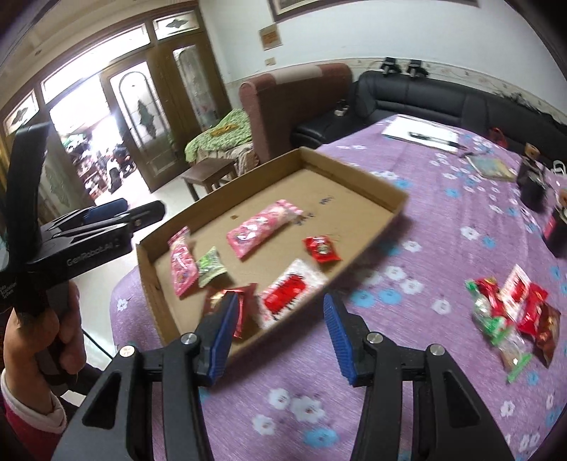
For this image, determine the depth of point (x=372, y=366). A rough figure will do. 6 cm
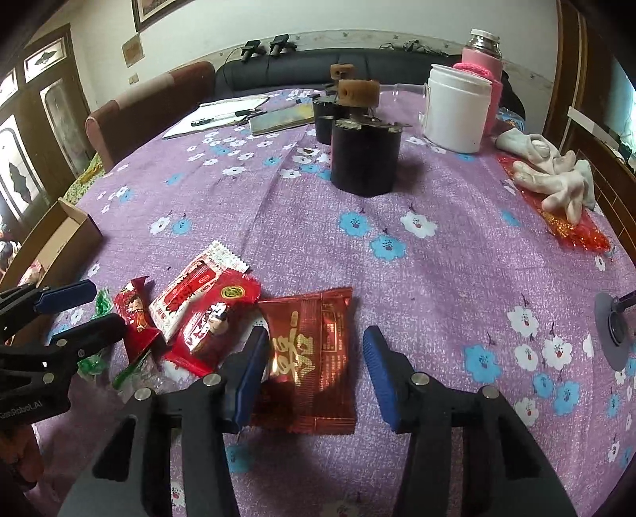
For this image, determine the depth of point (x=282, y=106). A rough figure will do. 38 cm
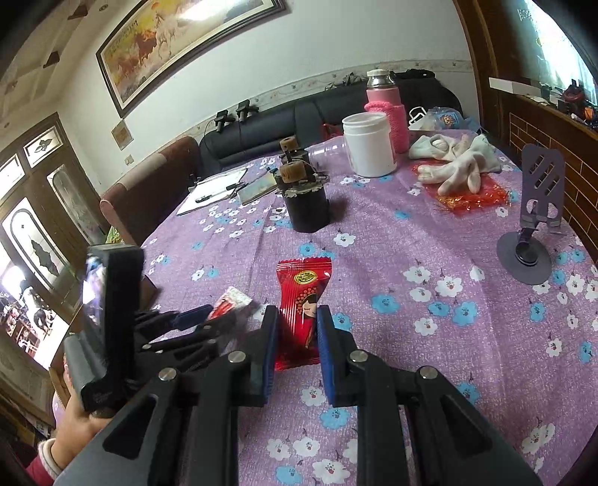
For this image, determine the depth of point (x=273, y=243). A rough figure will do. 33 cm
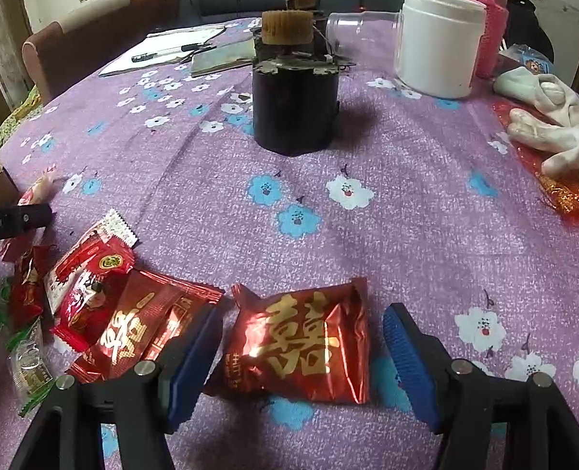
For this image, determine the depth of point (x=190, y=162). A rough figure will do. 19 cm
